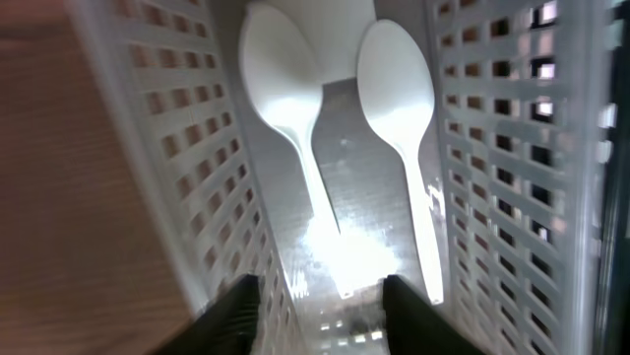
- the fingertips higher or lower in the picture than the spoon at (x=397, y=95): Lower
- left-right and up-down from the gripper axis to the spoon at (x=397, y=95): Right 42 millimetres, up 38 millimetres
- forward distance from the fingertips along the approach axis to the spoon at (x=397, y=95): 97 millimetres
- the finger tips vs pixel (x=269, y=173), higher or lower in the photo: Lower
